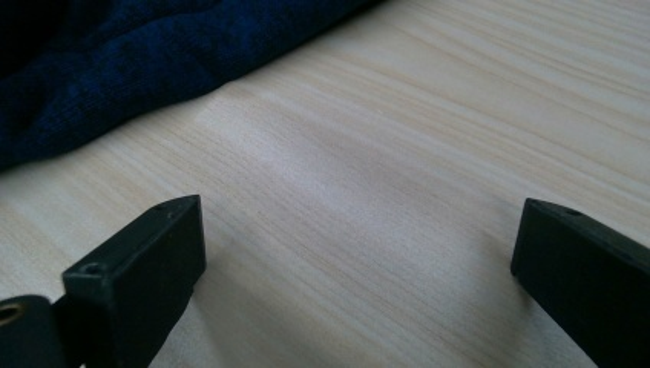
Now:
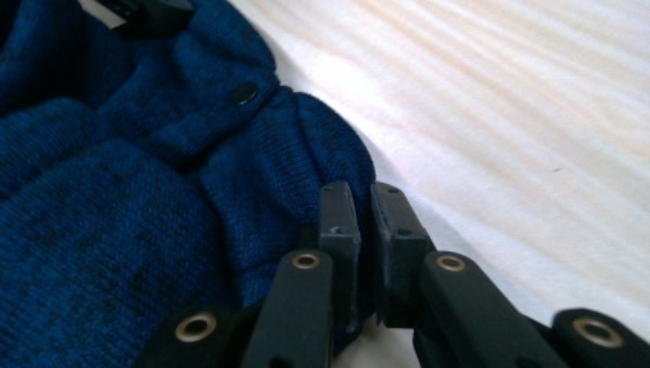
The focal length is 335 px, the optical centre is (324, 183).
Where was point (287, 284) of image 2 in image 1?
on the gripper
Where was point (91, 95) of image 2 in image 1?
out of view
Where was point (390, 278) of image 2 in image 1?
moved
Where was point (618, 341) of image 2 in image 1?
on the gripper
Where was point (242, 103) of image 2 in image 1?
out of view
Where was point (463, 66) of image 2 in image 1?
out of view
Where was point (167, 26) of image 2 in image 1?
out of view
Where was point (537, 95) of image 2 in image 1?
out of view
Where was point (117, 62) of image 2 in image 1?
out of view
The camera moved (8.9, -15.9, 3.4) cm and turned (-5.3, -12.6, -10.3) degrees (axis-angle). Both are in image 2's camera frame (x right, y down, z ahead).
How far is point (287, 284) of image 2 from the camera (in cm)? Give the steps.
In image 1: it moves with the camera, so can't triangulate
Depth ~ 6.0 cm
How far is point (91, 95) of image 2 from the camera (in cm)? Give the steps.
In image 1: out of view, so can't triangulate
Depth ~ 10.9 cm
